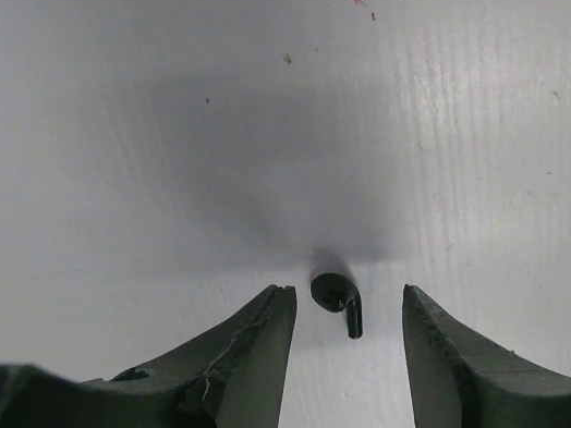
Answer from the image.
Query: From the wrist camera view, how far is the tiny black earbud @ (333, 291) from the fingertips?
Result: 15 mm, roughly.
